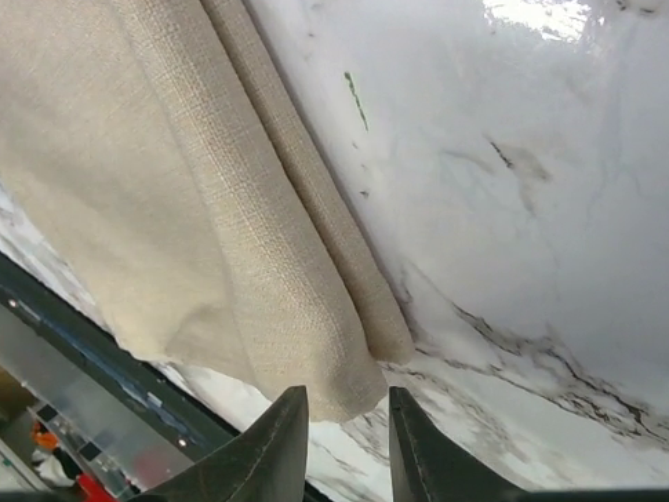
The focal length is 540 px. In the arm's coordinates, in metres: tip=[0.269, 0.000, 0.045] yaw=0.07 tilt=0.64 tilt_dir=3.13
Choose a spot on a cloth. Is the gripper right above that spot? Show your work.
Cloth: at (134, 116)
Going straight down, the gripper lands at: (397, 343)
Gap right in the image ≈ -0.109 m
Gap up in the image ≈ 0.040 m
Image right, in the arm's axes = (cos(yaw), sin(yaw)) = (cos(0.07), sin(0.07)) = (0.998, 0.070)
Image up, in the arm's axes = (-sin(yaw), cos(yaw)) = (-0.070, 0.998)
Move = gap right × image right + gap up × image up = -0.109 × (0.998, 0.070) + 0.040 × (-0.070, 0.998) = (-0.112, 0.032) m
New position = tip + move = (0.269, 0.000) + (-0.112, 0.032) = (0.157, 0.032) m
Distance to move = √((-0.112)² + 0.032²) = 0.116 m
Lined up (within 0.02 m)? 0.116 ≥ 0.02, so no
